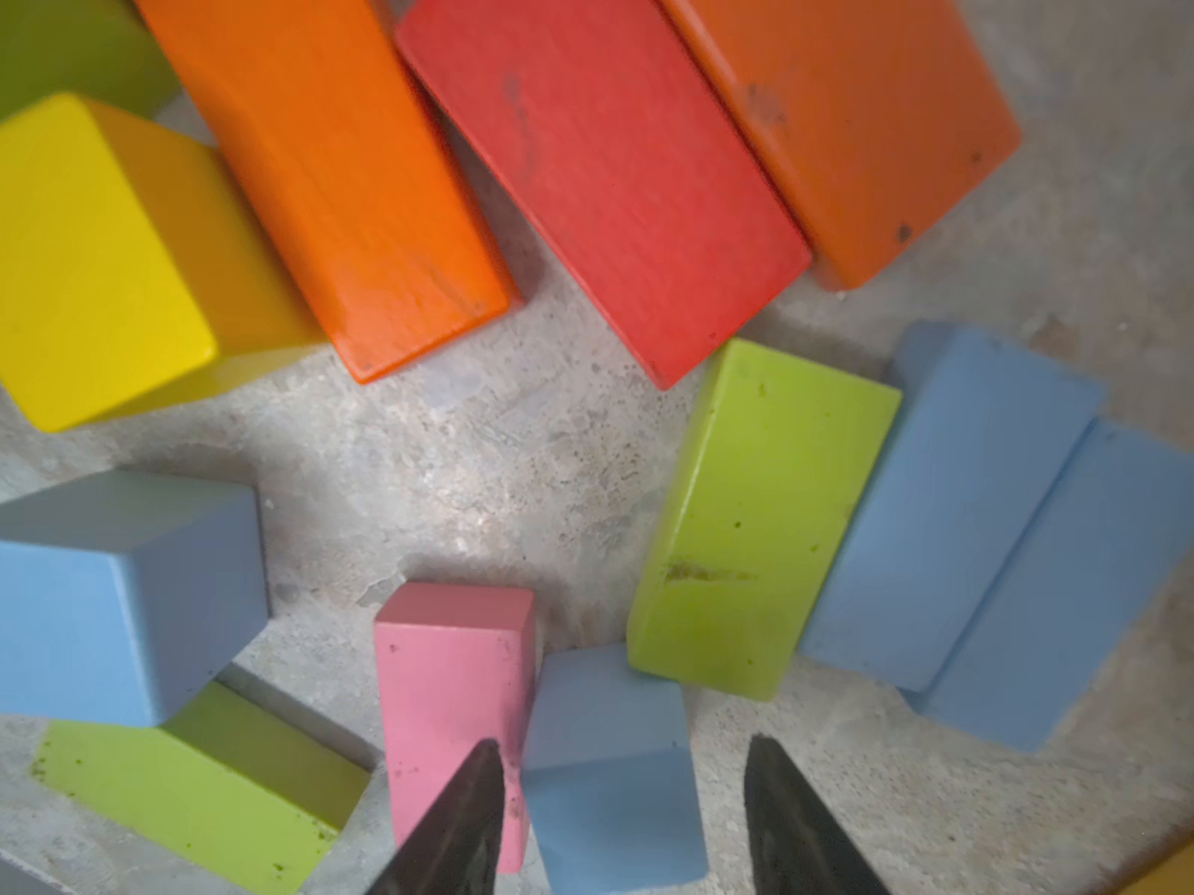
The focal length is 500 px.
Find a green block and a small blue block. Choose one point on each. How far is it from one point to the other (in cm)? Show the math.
Green block: at (760, 512), depth ≈ 8.9 cm
Small blue block: at (611, 805), depth ≈ 8.8 cm
Difference across the image ≈ 5.4 cm
Depth difference = 8.9 − 8.8 = 0.1 cm
Distance = √(difference across the image² + depth difference²) = √(5.4² + 0.1²) = 5.4 cm
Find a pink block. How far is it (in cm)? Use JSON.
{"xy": [448, 682], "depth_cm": 9.7}
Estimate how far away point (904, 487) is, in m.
0.088
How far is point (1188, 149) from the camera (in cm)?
8.5
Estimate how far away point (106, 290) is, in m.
0.064
